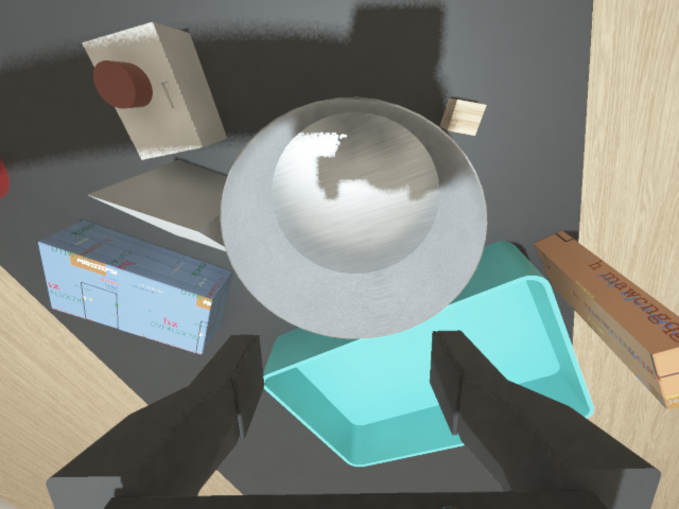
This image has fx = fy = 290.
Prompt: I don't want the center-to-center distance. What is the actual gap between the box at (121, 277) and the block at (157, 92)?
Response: about 12.2 cm

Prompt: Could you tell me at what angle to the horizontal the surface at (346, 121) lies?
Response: about 0°

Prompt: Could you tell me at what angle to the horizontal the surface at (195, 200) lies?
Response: about 90°

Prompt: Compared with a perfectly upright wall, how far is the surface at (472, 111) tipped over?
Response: about 90°

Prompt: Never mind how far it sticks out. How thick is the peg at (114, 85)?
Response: about 2.9 cm

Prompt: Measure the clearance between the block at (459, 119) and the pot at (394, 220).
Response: about 1.1 cm

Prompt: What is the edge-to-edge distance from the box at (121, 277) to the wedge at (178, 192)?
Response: about 2.4 cm

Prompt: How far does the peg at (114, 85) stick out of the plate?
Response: about 1.9 cm

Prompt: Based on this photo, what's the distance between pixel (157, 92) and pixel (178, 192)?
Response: about 7.4 cm

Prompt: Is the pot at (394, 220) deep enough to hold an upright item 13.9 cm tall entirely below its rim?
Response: no

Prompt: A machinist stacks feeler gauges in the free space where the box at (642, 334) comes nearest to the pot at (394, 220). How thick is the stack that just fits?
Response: about 9.4 cm

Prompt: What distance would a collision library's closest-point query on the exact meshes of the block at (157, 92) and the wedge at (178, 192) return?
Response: about 1.0 cm

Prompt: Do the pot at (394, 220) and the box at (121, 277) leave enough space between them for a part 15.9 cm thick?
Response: no

